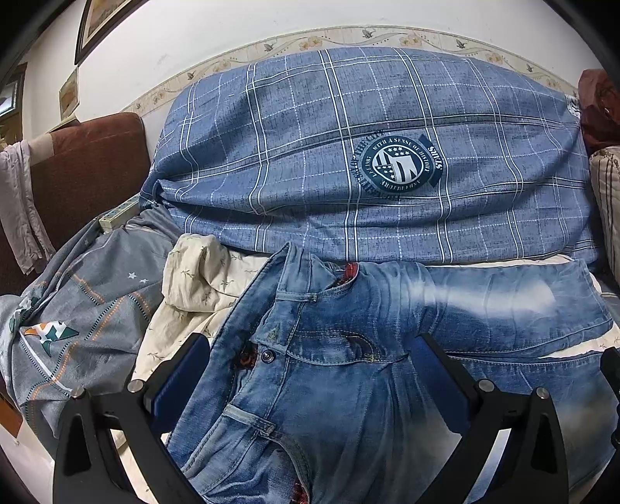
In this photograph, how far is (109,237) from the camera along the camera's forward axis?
0.361 m

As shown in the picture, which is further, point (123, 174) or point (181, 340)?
point (123, 174)

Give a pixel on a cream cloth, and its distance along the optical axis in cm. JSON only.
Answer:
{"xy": [193, 279], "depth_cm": 31.7}

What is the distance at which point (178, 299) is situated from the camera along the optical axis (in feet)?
0.991

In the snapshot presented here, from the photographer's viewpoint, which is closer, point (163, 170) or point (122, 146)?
point (163, 170)

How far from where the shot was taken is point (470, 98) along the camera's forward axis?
11.30 inches

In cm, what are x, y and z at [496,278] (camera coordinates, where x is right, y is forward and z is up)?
(29.3, 28.6, -1.9)

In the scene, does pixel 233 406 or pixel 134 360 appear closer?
pixel 233 406

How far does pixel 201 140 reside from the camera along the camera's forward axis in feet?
1.267

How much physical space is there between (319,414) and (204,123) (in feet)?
1.704

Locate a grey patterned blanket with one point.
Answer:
(69, 310)

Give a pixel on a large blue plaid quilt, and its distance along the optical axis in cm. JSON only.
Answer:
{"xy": [368, 163], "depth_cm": 36.3}

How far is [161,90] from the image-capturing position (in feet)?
1.970

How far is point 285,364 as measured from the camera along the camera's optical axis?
232 millimetres

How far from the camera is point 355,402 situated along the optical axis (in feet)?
0.620

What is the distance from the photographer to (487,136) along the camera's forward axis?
0.303 metres

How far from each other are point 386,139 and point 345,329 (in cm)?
32.2

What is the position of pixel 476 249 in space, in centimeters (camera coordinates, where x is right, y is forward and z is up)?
(27.7, 32.1, 2.7)

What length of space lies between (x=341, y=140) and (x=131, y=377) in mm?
501

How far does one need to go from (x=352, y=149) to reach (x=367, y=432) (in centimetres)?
40.7
